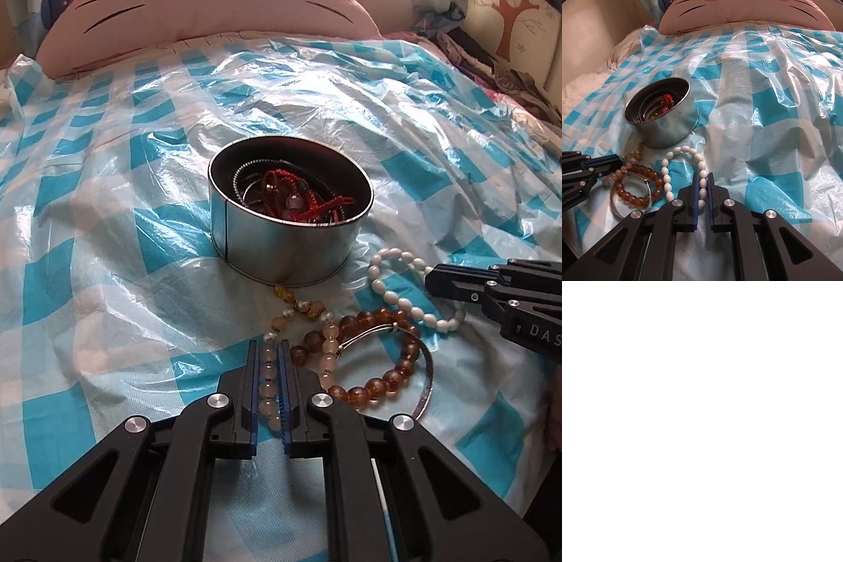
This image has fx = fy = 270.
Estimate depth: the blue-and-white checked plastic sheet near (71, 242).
About 5.8 inches.

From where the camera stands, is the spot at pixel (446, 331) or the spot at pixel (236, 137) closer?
The spot at pixel (446, 331).

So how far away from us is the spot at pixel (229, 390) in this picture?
About 3.3 inches.

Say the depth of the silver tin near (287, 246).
About 5.1 inches.

